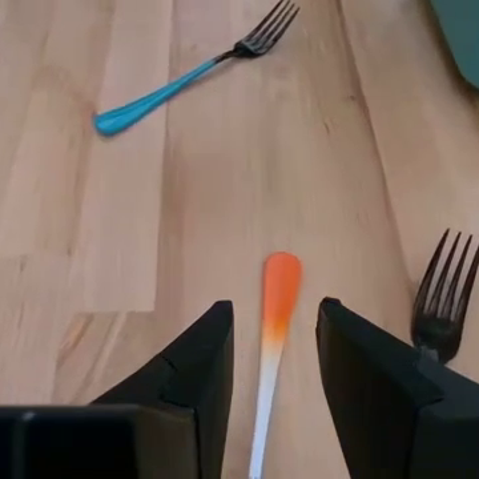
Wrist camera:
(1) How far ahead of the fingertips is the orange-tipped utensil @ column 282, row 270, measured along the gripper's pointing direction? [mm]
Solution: 118
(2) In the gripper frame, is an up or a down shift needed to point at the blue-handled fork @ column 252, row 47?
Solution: up
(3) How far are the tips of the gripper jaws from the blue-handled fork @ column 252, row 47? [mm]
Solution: 264
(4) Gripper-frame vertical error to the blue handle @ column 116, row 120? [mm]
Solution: up: 31
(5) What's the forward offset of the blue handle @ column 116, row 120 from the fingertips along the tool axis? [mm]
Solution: 195
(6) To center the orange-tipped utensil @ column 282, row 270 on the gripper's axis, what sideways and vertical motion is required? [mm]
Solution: right: 13 and down: 41
